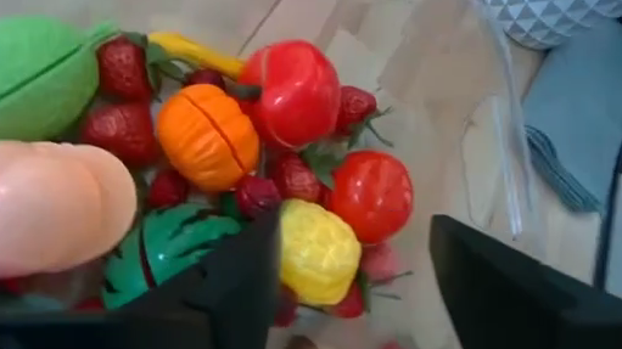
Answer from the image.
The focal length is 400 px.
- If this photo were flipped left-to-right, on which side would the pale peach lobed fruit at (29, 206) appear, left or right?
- right
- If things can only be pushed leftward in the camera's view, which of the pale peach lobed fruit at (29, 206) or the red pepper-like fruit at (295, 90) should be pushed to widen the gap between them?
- the pale peach lobed fruit
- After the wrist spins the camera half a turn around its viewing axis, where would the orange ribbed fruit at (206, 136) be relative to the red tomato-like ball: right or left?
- right
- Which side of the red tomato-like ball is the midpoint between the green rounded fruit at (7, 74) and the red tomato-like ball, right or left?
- left
